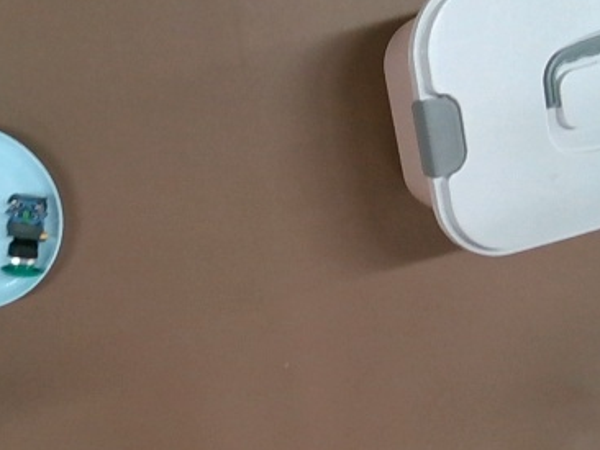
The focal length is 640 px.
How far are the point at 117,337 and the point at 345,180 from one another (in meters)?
0.295

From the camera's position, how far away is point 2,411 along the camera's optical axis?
642 mm

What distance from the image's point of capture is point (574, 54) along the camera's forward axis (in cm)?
55.0

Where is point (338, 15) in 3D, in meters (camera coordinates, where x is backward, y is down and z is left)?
(-0.651, -0.207, -0.036)

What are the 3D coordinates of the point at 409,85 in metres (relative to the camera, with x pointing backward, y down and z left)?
(-0.554, -0.116, -0.090)

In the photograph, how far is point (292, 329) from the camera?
706 mm

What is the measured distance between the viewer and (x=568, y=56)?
549mm

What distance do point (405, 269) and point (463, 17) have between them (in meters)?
0.293

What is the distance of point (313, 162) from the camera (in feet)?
2.213

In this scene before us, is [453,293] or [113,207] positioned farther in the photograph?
[453,293]

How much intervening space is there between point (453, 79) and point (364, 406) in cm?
39.7

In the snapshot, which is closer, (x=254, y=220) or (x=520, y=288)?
(x=254, y=220)

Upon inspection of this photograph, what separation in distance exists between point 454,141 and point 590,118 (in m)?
0.120

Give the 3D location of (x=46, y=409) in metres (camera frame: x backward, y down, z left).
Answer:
(-0.654, 0.201, 0.275)

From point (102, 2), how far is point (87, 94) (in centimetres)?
8.6

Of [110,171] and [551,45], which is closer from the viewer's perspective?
[551,45]

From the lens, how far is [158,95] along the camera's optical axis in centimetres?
62.2

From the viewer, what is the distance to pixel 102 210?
629 millimetres

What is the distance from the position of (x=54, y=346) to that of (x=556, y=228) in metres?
0.500

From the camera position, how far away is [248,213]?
668 millimetres

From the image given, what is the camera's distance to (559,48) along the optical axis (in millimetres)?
546

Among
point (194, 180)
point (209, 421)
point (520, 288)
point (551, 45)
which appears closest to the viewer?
point (551, 45)

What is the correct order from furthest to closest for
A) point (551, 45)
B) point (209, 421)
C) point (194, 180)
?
point (209, 421) > point (194, 180) > point (551, 45)
